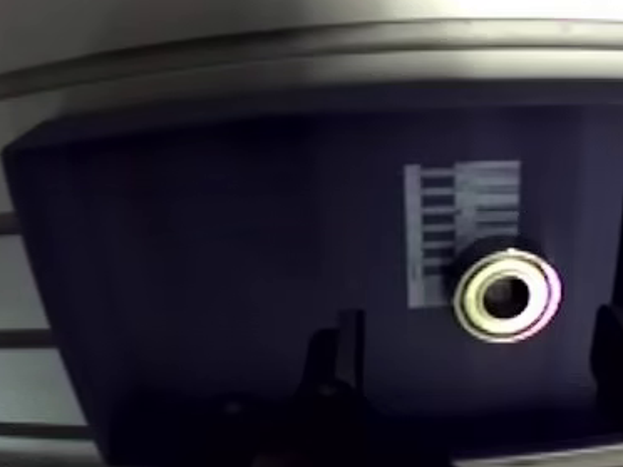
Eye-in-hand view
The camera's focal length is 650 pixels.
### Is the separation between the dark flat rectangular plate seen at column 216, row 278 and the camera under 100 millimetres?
Nope

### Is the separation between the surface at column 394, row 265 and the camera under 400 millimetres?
Yep

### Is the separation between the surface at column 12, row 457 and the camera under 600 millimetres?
Yep

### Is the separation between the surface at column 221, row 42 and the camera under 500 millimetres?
Yep

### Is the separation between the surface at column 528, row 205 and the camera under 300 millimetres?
Yep

